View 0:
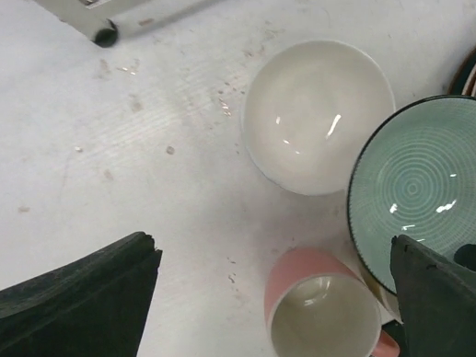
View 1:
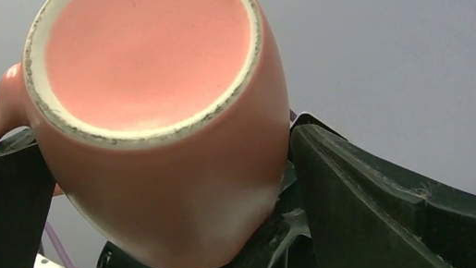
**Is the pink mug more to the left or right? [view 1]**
left

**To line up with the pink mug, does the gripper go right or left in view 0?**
right

